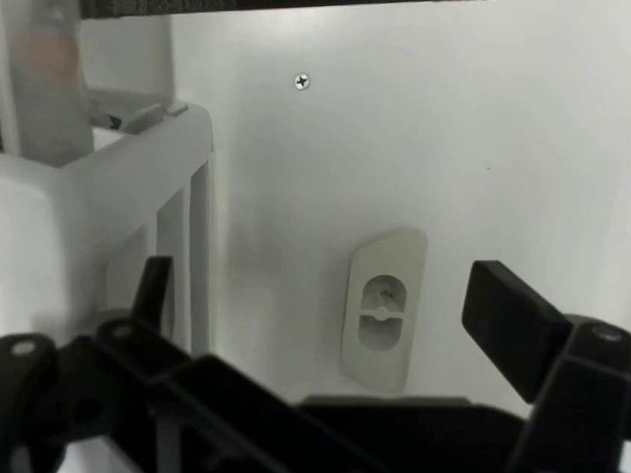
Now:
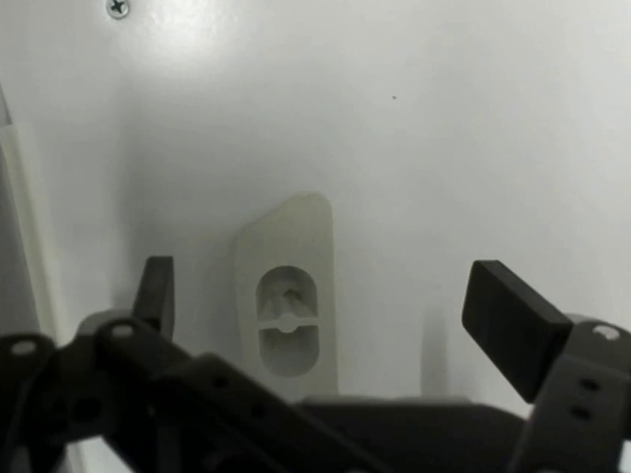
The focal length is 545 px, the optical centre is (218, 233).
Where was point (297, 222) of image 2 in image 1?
[400, 245]
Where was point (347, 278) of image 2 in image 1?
[430, 289]
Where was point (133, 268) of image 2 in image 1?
[277, 258]
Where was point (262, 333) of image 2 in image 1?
[362, 318]
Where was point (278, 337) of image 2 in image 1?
[373, 322]
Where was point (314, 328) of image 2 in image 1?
[399, 320]
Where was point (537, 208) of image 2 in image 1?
[583, 262]
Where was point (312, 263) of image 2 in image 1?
[406, 275]
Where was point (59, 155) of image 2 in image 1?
[242, 175]
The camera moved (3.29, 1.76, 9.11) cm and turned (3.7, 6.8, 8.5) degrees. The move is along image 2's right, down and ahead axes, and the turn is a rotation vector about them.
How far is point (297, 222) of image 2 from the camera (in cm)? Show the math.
Same point in image 1: (400, 245)
Lens distortion: small
Corrected for the turn = (400, 245) rotated by (-3.7, -6.8, -8.5) degrees = (333, 258)
Parallax in x = 333 - 297 = 36 px
Pixels from centre = 333 - 218 = 115 px
Depth = (focal length × move right - pixels from centre × move ahead) / parallax = (545 × 3.29 - 115 × 9.11) / 36 = (1793.05 - 1047.65) / 36 = 745.4 / 36 = 20.7 cm
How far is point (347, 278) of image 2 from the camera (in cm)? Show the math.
Same point in image 1: (430, 289)
Lens distortion: small
Corrected for the turn = (430, 289) rotated by (-3.7, -6.8, -8.5) degrees = (368, 296)
Parallax in x = 368 - 347 = 21 px
Pixels from centre = 368 - 218 = 150 px
Depth = (focal length × move right - pixels from centre × move ahead) / parallax = (545 × 3.29 - 150 × 9.11) / 21 = (1793.05 - 1366.5) / 21 = 426.55 / 21 = 20.3 cm
